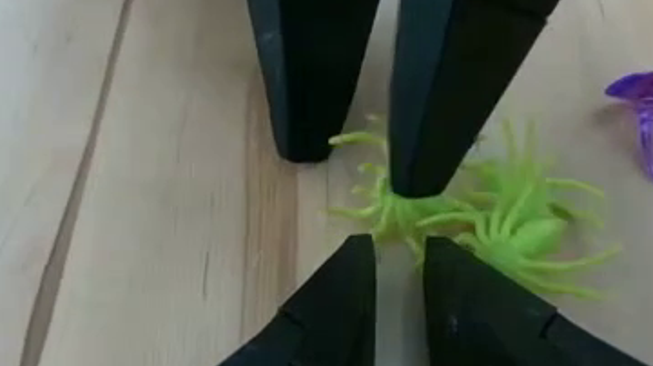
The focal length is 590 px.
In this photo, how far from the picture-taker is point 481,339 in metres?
0.07

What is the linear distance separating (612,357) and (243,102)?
9.3 centimetres

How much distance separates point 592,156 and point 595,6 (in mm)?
50

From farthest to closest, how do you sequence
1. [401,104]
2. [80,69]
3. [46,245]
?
[80,69] → [46,245] → [401,104]

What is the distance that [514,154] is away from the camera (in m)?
0.13

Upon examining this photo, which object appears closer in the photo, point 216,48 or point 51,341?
point 51,341

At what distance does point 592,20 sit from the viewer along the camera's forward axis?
148mm

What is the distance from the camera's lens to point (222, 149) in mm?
126

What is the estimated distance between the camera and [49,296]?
0.357 ft

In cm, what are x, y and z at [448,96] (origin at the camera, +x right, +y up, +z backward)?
(1.9, 1.4, -9.2)

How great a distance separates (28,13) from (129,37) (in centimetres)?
2.8

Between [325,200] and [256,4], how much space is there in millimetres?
41

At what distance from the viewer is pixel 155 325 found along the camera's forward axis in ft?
0.35

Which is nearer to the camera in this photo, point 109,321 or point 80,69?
point 109,321

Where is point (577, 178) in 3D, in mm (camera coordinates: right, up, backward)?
(53, 1, -123)

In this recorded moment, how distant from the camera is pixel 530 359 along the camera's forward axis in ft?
0.21

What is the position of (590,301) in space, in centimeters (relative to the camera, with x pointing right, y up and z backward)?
(4.9, -2.2, -10.8)

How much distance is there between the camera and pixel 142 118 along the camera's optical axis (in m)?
0.13

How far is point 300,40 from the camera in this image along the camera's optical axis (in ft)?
0.38

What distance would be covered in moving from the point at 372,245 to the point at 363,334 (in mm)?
30

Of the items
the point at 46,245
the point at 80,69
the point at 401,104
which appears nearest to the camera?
the point at 401,104

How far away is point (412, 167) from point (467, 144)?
0.01 m
